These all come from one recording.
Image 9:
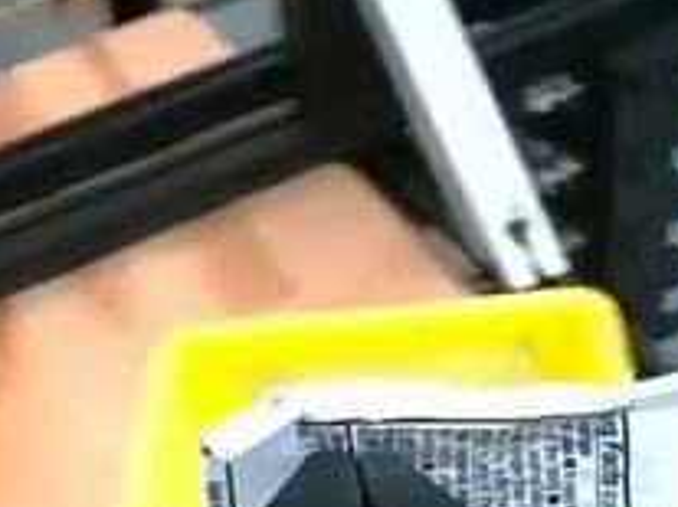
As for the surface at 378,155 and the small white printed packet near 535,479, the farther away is the surface at 378,155.
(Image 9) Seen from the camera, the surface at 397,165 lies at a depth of 0.413 m.
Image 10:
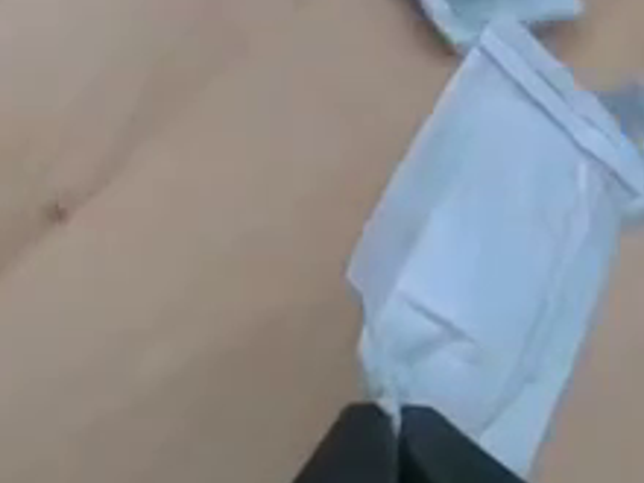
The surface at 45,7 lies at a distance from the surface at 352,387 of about 0.101 m.
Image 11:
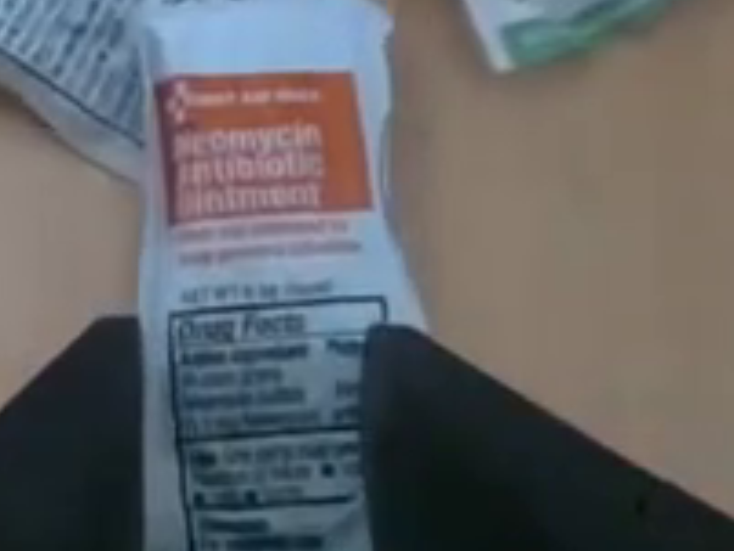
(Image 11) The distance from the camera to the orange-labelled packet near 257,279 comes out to 0.110 m.
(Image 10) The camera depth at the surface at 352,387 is 0.163 m.
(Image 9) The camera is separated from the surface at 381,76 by 0.409 m.
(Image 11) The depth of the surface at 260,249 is 0.111 m.
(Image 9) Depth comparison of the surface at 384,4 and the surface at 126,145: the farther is the surface at 126,145.
